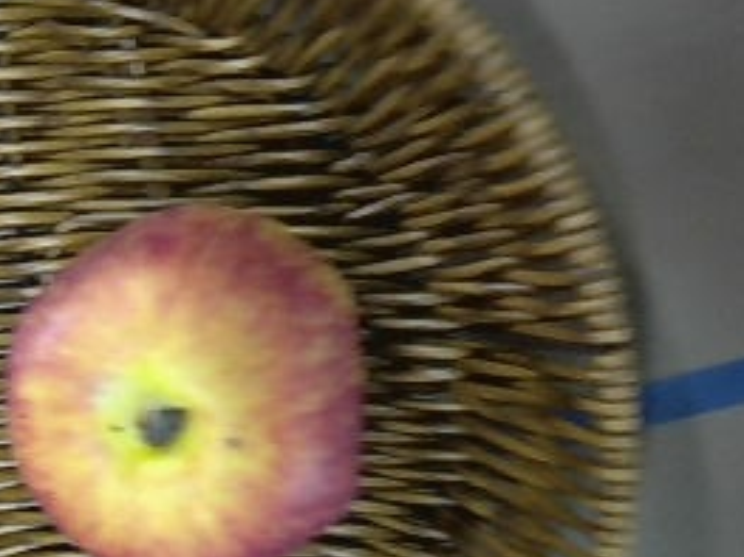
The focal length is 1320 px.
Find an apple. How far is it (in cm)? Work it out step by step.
Position in the image: (185, 371)
Edge pixels: (9, 398), (360, 398)
Span in the image = 360 - 9 = 351 px
Real span ≈ 6.9 cm
Distance from the camera = focal length * real span / span in the image = 1320 * 6.9 / 351 = 25.9 cm
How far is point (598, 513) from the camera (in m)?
0.28
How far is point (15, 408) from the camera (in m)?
0.26
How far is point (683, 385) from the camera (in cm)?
31.6
